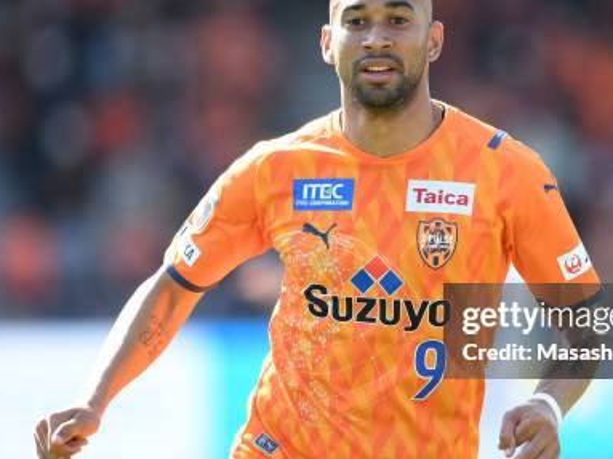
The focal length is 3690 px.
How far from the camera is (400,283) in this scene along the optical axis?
11.6 metres

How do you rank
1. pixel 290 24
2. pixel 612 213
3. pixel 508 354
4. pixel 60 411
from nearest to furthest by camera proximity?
pixel 60 411 < pixel 508 354 < pixel 612 213 < pixel 290 24

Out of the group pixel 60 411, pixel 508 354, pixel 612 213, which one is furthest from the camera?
pixel 612 213

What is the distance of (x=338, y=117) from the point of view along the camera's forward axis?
12179 mm

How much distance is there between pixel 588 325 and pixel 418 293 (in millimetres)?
567

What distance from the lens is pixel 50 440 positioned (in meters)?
11.2

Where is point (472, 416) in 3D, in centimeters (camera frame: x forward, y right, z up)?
(1191, 54, -60)

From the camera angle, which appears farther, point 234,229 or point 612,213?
point 612,213

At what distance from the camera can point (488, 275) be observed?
1179cm

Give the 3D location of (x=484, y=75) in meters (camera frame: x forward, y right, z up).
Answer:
(37.94, 1.83, 1.58)

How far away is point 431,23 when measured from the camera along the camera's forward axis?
11.9 m

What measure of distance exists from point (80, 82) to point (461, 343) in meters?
25.9

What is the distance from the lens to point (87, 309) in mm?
35345

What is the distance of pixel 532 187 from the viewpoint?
11.7 m

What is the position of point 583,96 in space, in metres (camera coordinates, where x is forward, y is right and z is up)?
(37.28, 2.80, 1.34)

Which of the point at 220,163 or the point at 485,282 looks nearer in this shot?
the point at 485,282

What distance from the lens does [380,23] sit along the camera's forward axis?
1158 centimetres

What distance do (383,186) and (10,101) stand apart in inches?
1025

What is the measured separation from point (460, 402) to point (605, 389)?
1852cm

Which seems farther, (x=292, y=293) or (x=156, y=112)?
(x=156, y=112)

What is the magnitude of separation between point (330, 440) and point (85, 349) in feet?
62.4

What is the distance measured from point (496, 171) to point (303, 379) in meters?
0.91

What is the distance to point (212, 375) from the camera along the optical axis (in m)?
30.4
